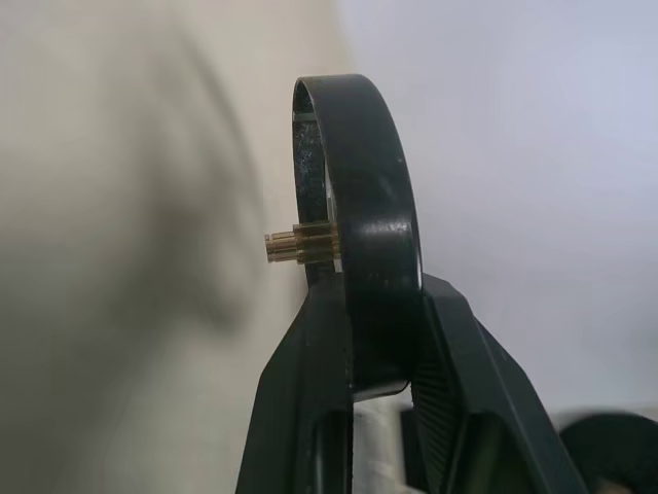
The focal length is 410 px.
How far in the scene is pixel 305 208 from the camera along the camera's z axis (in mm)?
161

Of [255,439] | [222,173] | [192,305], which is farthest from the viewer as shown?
[222,173]

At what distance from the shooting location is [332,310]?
2.83 inches

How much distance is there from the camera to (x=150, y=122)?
10.6 centimetres

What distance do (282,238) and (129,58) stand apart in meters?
0.060

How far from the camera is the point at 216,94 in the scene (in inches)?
5.57

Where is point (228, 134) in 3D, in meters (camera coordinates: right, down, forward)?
(-0.036, -0.041, 0.145)

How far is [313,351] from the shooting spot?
2.55 inches

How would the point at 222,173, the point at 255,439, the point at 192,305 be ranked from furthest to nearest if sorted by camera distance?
the point at 222,173 → the point at 192,305 → the point at 255,439

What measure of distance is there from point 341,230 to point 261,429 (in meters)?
0.034

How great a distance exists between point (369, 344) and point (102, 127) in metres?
0.076

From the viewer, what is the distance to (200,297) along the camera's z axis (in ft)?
0.354

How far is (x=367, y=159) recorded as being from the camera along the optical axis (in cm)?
7.4

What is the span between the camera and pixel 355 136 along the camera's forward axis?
0.249 ft

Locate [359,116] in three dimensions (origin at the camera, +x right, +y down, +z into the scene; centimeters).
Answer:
(0.6, -2.6, 7.9)

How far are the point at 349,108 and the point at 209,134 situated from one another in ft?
0.226

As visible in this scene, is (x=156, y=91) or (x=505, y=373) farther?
(x=156, y=91)

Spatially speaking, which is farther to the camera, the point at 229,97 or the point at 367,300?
the point at 229,97

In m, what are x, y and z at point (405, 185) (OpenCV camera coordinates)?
(0.014, -0.011, 0.073)

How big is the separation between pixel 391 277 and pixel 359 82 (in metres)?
0.044

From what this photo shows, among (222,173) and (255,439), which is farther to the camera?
(222,173)

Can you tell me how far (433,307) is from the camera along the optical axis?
74mm
